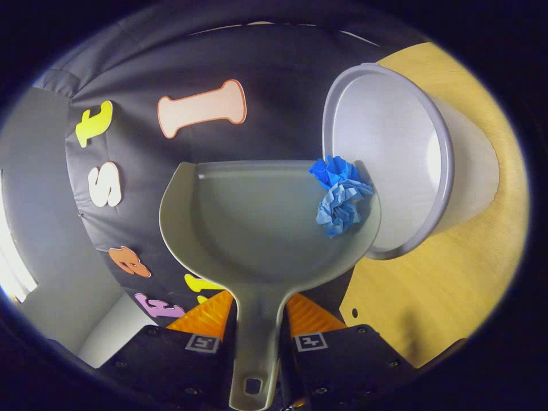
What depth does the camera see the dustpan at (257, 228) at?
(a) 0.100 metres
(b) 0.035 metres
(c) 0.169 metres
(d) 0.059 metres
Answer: (c)
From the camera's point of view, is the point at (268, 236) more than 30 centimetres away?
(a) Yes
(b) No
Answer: (b)
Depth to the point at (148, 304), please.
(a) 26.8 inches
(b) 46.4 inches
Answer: (a)
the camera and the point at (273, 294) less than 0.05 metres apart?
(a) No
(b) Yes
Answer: (a)
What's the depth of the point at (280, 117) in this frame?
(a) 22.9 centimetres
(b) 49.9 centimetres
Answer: (b)
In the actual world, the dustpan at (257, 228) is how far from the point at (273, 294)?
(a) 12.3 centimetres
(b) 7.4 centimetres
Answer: (b)
